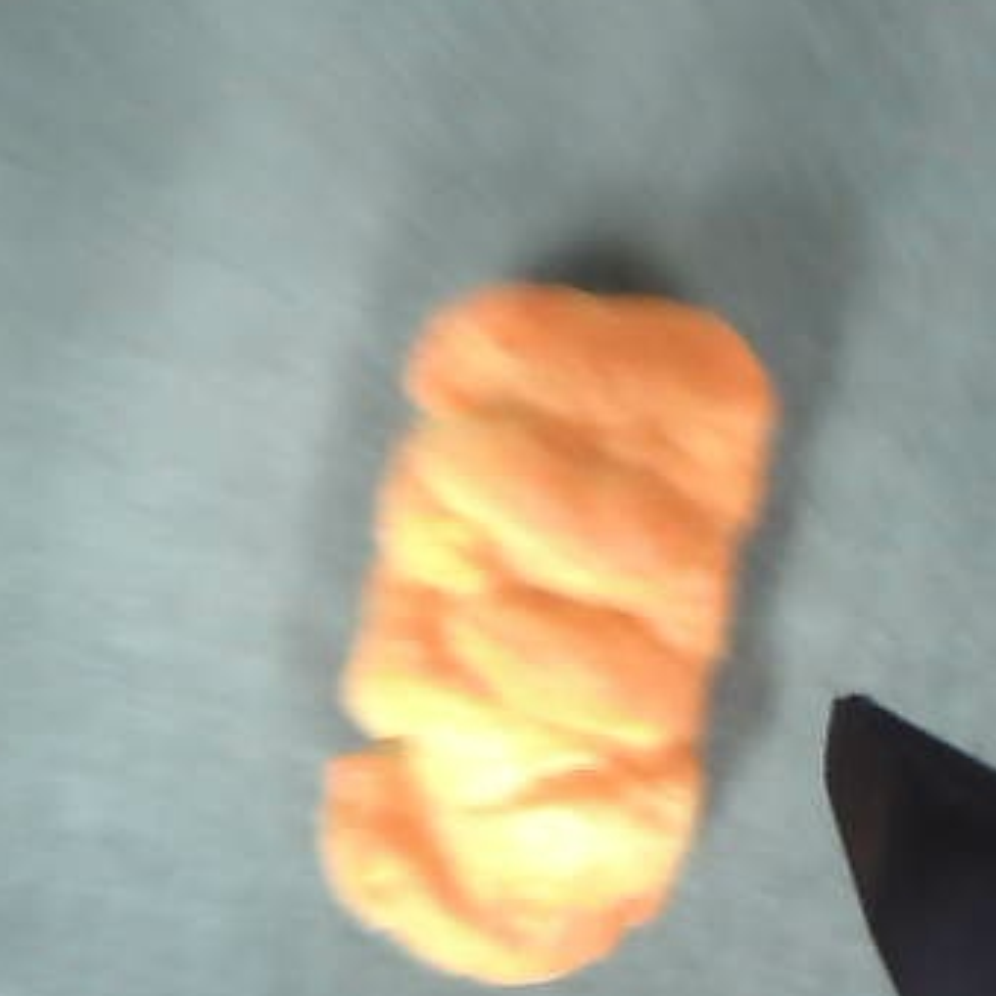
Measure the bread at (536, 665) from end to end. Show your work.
True size: about 11.2 cm
Edge pixels: (477, 978), (607, 297)
Apparent size = sqrt((607 - 477)^2 + (978 - 297)^2) = 693 px
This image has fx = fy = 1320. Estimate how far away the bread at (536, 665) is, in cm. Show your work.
Distance = focal length * true size / apparent size = 1320 * 11.2 / 693 = 21.3 cm
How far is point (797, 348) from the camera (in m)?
0.23
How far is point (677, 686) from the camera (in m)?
0.21
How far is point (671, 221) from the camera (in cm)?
23.6
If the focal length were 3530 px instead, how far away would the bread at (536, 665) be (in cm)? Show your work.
Distance = focal length * true size / apparent size = 3530 * 11.2 / 693 = 57.1 cm
